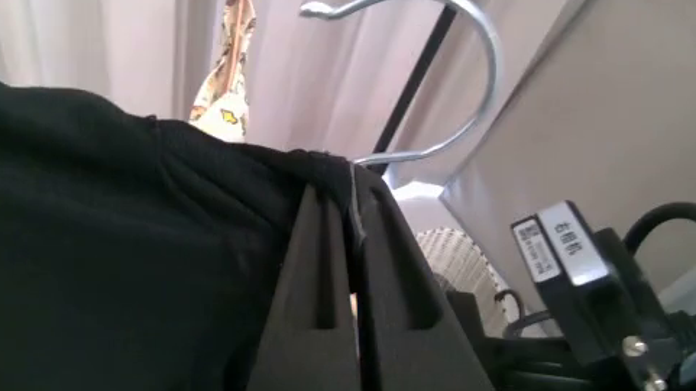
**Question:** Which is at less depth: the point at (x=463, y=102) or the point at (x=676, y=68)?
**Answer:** the point at (x=676, y=68)

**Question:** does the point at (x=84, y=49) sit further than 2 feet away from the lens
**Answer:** yep

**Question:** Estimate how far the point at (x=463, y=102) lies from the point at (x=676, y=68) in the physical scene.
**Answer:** 1.9 feet

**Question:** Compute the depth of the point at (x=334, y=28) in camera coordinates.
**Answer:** 4.0 feet

